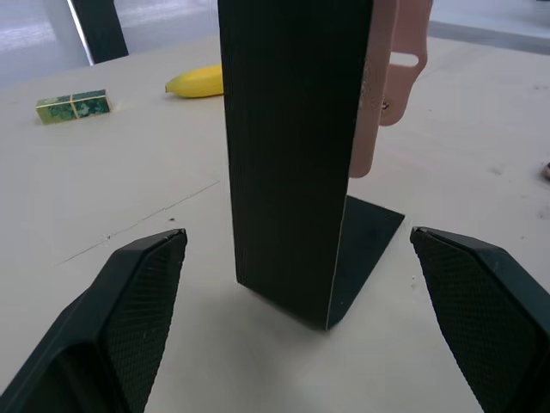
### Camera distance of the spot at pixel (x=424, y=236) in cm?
9.3 cm

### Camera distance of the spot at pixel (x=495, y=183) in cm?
25.3 cm

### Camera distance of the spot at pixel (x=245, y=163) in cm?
13.4 cm

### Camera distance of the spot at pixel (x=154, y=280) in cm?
7.7 cm

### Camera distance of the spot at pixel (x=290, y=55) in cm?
10.5 cm

